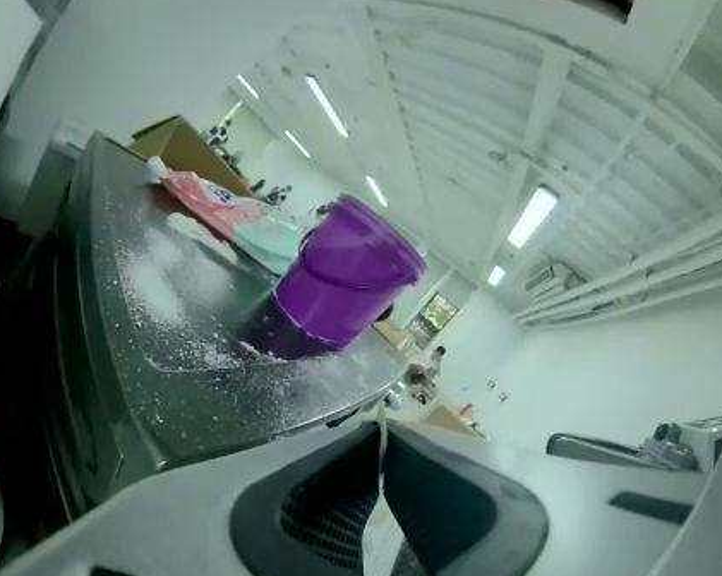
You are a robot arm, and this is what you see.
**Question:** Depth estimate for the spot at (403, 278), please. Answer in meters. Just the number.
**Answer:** 0.32

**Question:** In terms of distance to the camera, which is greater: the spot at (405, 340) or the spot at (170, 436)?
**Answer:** spot at (405, 340)

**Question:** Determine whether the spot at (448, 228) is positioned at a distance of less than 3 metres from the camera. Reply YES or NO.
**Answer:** NO

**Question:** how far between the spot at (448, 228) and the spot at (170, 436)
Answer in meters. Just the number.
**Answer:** 5.12

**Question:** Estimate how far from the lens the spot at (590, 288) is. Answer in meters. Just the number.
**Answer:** 2.02

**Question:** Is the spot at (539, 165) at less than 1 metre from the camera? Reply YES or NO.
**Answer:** NO

